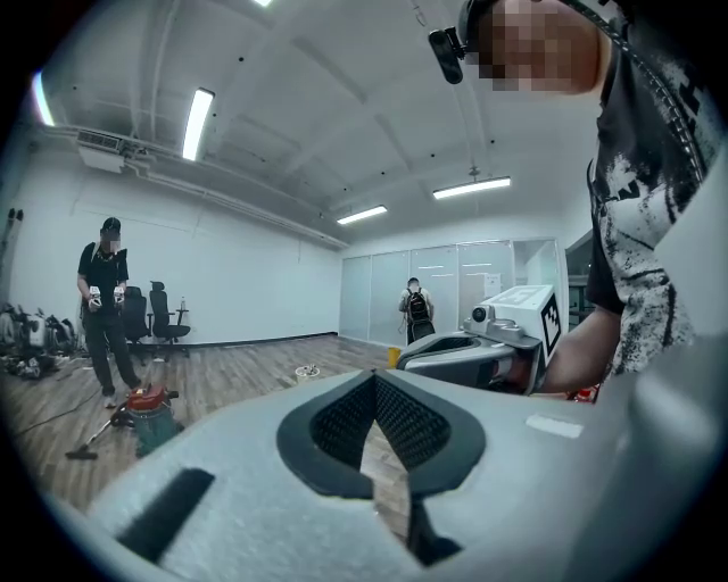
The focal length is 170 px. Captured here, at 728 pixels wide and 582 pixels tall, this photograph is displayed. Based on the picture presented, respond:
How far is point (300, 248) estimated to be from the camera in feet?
14.04

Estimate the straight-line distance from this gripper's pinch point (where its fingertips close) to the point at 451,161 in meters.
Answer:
3.62

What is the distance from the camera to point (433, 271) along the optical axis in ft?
11.96

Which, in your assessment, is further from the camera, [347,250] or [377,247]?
[347,250]

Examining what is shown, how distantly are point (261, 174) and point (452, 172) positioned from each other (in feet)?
13.31

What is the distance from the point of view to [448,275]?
344.8 cm

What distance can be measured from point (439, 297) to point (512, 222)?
7.180ft

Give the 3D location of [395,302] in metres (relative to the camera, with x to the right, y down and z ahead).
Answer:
(0.613, 0.350, 4.107)

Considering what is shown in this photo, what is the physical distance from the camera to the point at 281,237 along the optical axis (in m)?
3.85

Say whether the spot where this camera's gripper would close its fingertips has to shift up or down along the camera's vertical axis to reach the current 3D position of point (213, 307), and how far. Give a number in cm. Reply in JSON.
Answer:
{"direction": "down", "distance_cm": 31.8}

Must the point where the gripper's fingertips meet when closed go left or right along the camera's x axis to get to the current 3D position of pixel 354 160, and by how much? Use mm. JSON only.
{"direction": "left", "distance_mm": 313}

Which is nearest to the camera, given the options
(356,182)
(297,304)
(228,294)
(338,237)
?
(228,294)

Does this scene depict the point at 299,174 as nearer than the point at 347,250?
Yes

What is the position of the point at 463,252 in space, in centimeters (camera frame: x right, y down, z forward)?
(195.8, -74.5, 331.2)

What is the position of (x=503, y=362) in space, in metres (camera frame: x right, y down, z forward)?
(0.110, 0.061, 0.115)

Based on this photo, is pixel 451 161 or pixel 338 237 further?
pixel 338 237

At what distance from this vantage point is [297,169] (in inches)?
122.97

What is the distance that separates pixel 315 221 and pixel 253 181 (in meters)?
2.16

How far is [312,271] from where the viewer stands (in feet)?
14.94

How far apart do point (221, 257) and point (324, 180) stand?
277.2 cm

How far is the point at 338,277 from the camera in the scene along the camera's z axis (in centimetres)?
528.0

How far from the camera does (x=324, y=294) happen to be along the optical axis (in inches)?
192.28

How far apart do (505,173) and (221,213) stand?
18.598 feet

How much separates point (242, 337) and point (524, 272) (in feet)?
19.10

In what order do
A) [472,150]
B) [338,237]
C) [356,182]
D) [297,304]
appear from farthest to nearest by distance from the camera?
[338,237]
[297,304]
[356,182]
[472,150]

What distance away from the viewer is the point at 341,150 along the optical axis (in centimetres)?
266.7

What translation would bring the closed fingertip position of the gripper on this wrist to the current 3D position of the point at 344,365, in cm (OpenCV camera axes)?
(-45.0, 127.3, 268.2)
